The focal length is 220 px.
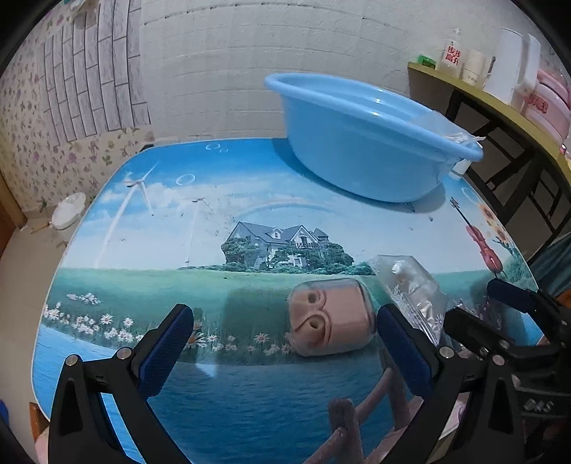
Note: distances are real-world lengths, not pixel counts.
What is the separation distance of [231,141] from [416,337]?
306mm

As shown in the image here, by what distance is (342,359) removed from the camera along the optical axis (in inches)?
4.34

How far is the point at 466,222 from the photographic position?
21.4 centimetres

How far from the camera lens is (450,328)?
0.10 m

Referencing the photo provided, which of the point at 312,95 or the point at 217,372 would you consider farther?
the point at 312,95

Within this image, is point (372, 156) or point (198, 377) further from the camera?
point (372, 156)

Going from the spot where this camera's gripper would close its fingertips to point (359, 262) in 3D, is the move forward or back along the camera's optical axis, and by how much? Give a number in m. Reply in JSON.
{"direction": "forward", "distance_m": 0.027}

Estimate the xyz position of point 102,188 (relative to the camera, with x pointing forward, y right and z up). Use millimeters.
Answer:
(201, -230, 67)

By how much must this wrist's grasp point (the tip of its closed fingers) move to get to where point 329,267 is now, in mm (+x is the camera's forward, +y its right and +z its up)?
(22, 32, 16)

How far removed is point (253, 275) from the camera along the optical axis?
144mm

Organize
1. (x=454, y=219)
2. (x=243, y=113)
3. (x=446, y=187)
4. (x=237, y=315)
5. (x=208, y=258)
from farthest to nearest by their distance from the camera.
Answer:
(x=243, y=113), (x=446, y=187), (x=454, y=219), (x=208, y=258), (x=237, y=315)

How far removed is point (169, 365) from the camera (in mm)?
74

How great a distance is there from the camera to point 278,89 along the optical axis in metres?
0.15

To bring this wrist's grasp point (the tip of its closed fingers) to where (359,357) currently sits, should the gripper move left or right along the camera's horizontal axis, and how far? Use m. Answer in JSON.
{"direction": "right", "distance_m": 0.044}

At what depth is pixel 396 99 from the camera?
263 mm

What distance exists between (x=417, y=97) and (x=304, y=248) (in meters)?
0.82

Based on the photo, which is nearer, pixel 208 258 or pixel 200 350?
pixel 200 350

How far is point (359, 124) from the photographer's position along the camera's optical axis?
13.3 cm

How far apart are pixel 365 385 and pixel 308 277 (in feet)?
0.26

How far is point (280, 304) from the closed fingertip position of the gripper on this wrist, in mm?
5

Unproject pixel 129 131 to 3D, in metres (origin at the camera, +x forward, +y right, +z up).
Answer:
(0.623, -0.610, 0.433)

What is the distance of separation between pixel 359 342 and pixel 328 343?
18 millimetres

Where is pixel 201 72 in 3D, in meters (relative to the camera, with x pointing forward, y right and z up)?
(0.507, -0.267, 0.541)

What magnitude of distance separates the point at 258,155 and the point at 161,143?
2.243 ft

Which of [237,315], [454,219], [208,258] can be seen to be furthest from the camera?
[454,219]

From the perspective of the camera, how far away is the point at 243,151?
0.851 feet

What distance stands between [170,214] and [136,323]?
102mm
